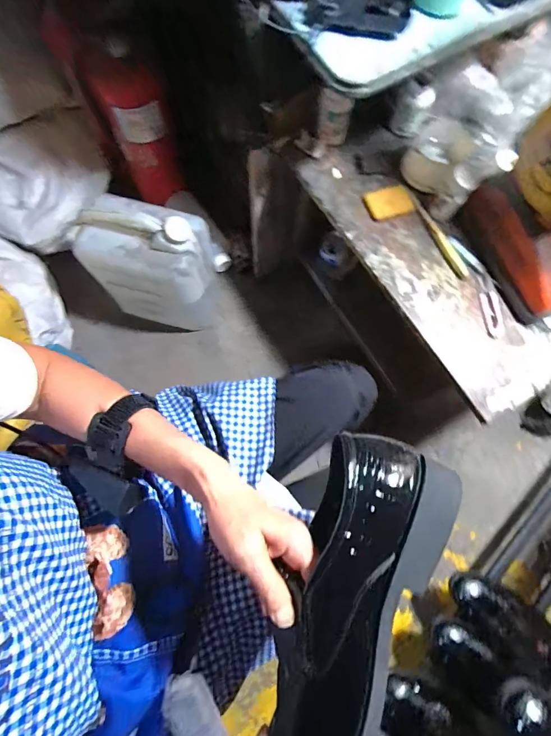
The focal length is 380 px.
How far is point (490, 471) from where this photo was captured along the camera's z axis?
0.928 meters

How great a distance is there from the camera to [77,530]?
1.053 ft

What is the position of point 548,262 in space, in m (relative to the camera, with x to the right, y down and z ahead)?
(0.374, -0.145, 0.522)

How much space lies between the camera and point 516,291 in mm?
575

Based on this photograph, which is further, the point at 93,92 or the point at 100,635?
the point at 93,92

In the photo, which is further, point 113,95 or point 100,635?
point 113,95

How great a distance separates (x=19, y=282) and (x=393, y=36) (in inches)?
30.27

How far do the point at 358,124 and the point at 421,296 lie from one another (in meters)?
0.315

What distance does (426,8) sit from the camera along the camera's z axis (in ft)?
1.553

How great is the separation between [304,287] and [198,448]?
769 mm

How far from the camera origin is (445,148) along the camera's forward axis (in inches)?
24.40

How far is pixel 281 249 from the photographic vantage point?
0.964 meters

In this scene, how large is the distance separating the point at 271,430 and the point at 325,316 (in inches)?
26.30

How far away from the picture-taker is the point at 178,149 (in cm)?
82.6

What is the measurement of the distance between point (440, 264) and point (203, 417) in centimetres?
43.4

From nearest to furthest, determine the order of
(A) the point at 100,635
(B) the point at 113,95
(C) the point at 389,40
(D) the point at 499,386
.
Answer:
(A) the point at 100,635 → (C) the point at 389,40 → (D) the point at 499,386 → (B) the point at 113,95

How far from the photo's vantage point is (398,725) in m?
0.691

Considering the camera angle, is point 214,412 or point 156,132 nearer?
point 214,412

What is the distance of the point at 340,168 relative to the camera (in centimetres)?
64.2

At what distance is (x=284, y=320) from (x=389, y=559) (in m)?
0.860

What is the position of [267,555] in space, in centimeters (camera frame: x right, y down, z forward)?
(-0.6, 13.0, 26.5)

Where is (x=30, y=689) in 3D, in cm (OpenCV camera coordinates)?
(-14.1, 18.5, 22.0)

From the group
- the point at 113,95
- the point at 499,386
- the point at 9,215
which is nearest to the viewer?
the point at 499,386
